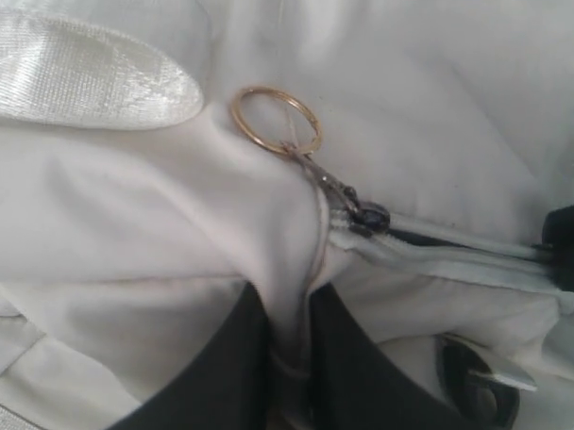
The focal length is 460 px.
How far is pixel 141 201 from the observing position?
0.394 feet

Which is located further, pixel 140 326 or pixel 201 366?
pixel 140 326

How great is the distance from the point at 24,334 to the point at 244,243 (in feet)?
0.27

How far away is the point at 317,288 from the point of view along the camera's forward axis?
111 mm

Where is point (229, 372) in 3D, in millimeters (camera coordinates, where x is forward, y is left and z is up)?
(78, 9, -26)

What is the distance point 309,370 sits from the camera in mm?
111

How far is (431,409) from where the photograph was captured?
6.7cm

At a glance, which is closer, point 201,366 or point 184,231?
point 201,366

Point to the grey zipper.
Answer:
(368, 218)

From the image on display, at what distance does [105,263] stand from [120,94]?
46mm

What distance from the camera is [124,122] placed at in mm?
127

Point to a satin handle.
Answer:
(75,79)

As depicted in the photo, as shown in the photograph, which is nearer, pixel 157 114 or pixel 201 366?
pixel 201 366

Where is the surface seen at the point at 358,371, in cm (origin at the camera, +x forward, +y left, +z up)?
(7.8, -1.2, -2.5)

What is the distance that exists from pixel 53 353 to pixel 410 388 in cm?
11.6

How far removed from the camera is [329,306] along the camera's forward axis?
101mm

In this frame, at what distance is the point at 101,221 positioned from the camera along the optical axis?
121 mm

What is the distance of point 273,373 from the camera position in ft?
0.36

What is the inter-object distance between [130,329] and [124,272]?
0.01 meters

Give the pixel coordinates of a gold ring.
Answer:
(275, 121)
